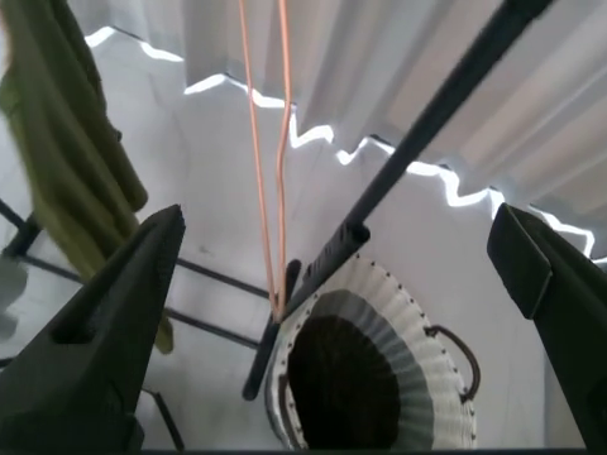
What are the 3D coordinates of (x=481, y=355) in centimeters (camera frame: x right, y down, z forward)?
(55.4, 40.0, 126.0)

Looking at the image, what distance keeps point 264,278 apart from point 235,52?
2.393ft

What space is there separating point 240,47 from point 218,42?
7.1 centimetres

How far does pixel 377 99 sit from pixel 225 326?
2.521 ft

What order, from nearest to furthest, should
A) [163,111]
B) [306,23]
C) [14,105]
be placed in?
[14,105]
[306,23]
[163,111]

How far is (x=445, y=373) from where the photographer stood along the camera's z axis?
0.773 meters

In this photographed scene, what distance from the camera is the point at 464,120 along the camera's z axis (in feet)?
3.983

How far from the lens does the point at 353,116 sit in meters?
1.263

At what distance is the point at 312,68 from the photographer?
115.6 cm

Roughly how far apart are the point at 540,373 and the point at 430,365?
0.700 meters

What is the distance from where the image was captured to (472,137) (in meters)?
1.279

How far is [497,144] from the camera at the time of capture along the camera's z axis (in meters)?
1.241

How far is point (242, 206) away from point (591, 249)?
49.71 inches

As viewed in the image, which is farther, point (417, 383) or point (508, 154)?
point (508, 154)

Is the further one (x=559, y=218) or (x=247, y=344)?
(x=559, y=218)

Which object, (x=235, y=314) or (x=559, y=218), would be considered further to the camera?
(x=559, y=218)

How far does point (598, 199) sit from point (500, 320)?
0.502m

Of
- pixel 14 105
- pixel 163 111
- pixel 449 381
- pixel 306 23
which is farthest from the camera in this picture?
pixel 163 111

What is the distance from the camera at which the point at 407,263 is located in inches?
51.77

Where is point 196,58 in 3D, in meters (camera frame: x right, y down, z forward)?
(-0.337, -0.534, 1.287)

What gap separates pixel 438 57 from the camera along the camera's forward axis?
1048 millimetres

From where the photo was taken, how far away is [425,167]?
144.2cm

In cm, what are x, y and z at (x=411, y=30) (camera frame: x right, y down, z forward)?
(25.8, -47.0, 96.6)
